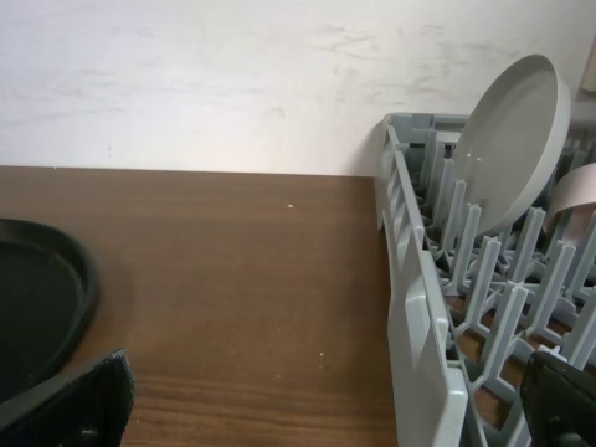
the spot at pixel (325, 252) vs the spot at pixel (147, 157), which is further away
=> The farther one is the spot at pixel (147, 157).
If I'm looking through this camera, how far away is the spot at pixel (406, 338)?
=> About 25.8 cm.
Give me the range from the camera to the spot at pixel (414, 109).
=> The camera is 57.0 cm from the spot at pixel (414, 109).
